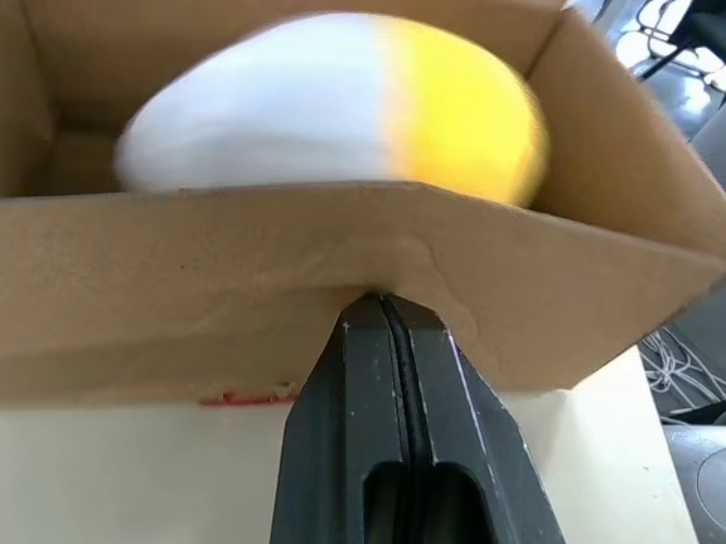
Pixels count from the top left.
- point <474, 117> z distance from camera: 4.6 inches
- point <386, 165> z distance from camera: 4.2 inches
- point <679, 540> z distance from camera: 5.6 inches
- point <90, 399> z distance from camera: 4.7 inches
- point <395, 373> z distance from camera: 2.7 inches
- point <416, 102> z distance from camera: 4.4 inches
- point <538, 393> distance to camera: 6.3 inches
